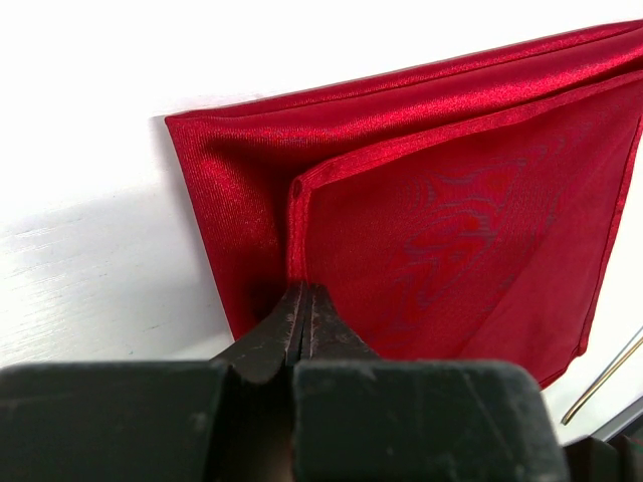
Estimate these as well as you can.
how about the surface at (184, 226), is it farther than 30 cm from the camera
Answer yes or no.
no
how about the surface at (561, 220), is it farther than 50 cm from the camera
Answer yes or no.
no
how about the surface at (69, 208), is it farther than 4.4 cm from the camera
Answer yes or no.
yes
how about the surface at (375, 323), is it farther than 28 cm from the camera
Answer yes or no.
no
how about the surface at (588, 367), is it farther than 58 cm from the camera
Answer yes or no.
no
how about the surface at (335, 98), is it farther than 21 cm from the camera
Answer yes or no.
no
